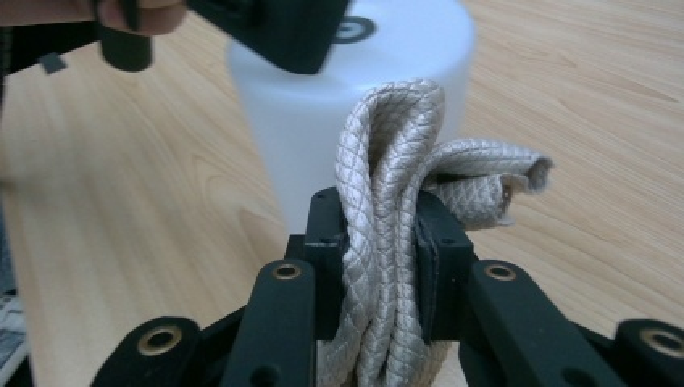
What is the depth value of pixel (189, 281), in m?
0.196 meters
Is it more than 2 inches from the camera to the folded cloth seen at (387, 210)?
yep
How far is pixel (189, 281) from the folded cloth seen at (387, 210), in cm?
15.4 centimeters
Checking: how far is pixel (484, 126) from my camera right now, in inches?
9.9 inches
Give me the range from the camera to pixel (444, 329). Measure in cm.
7.7 centimeters
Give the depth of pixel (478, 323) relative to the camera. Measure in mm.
67 millimeters
